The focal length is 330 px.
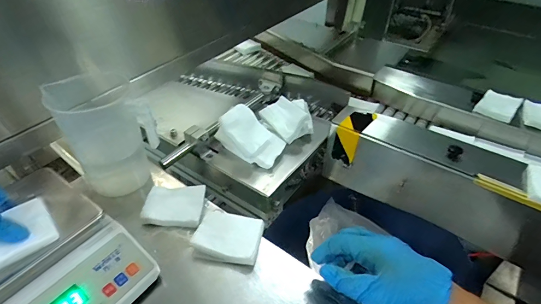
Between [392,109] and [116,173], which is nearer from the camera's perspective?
[116,173]

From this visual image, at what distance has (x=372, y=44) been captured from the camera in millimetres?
1044

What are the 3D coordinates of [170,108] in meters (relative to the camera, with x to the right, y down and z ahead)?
(-0.228, -0.099, 0.755)

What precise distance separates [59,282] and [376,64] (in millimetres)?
1012

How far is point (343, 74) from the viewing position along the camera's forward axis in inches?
33.33

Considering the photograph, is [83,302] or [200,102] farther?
[200,102]

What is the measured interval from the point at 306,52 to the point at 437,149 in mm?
440

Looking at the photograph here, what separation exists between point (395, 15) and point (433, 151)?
7.363ft

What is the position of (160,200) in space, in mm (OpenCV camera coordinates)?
(-173, 76, 524)

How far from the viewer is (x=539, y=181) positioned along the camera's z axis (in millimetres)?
536

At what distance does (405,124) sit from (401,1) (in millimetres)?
2063

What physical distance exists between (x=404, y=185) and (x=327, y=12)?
0.700 metres

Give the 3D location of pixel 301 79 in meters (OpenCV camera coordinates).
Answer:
(0.076, -0.176, 0.800)

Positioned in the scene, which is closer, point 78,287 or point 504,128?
point 78,287

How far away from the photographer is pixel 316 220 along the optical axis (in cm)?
87.8

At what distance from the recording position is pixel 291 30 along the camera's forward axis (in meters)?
1.305

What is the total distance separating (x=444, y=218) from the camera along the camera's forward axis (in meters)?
0.647

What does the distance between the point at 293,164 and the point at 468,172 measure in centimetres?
30.8

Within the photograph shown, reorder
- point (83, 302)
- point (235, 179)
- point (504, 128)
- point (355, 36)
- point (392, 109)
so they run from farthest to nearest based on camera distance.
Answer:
1. point (355, 36)
2. point (392, 109)
3. point (504, 128)
4. point (235, 179)
5. point (83, 302)

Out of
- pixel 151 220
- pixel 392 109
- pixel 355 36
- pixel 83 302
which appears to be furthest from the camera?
pixel 355 36

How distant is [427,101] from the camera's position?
2.482 ft

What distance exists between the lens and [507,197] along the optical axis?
1.798ft

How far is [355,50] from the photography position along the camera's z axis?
1097 millimetres
